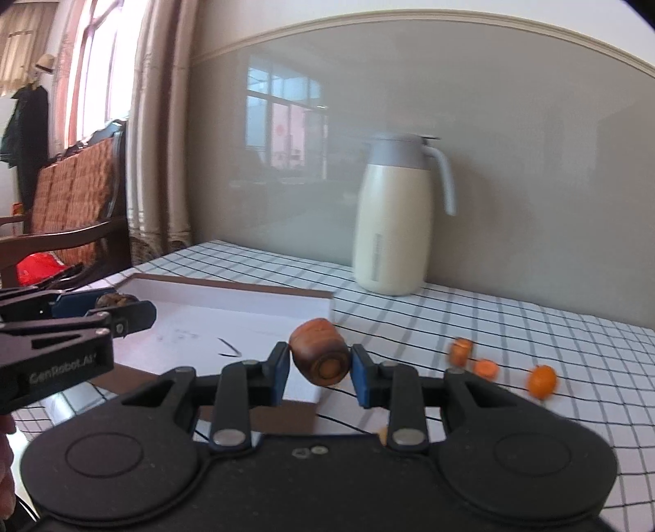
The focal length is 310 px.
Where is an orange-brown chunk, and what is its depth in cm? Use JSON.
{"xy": [321, 357], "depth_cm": 13.1}
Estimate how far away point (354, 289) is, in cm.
53.6
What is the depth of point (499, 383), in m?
0.296
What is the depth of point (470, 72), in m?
0.423
